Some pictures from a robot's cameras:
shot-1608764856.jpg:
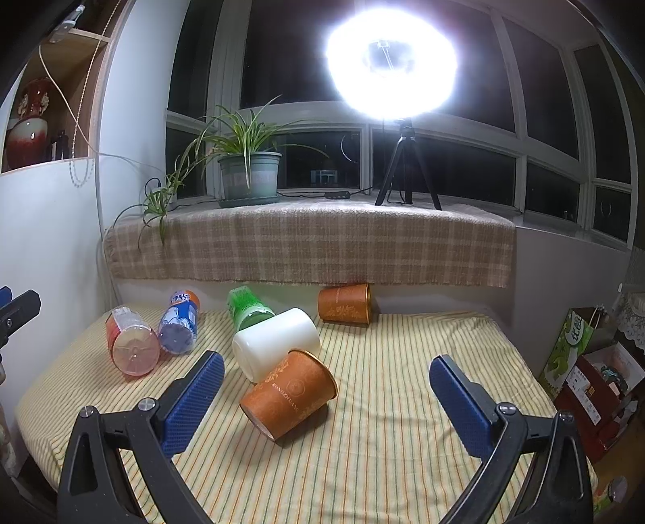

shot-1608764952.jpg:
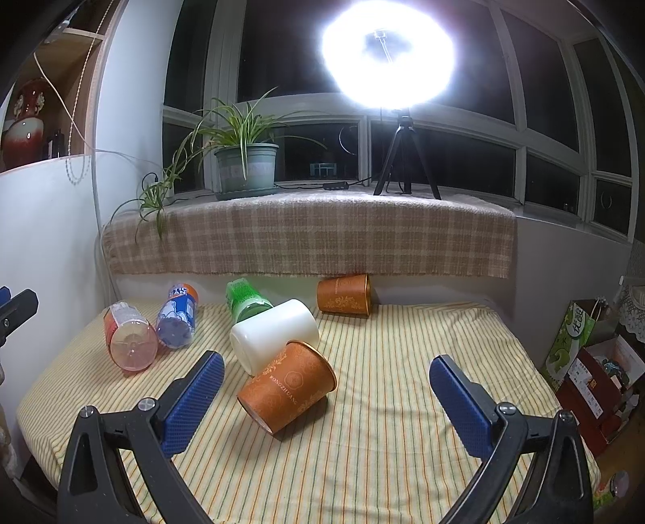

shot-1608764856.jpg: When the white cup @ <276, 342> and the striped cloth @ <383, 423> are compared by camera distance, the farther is the white cup.
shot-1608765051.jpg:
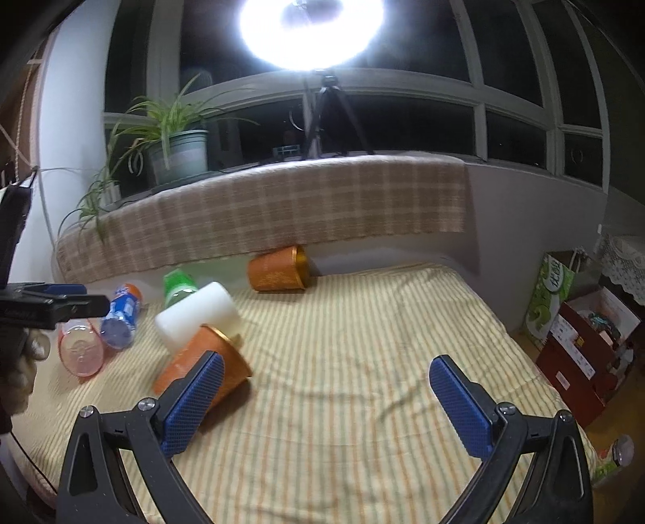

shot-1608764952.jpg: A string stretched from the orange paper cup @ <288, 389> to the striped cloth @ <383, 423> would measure 4.2 in.
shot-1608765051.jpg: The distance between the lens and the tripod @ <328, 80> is 13.7 in.
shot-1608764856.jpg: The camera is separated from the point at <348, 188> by 44.7 in.
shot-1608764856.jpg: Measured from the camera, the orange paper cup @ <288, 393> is 8.4 in away.
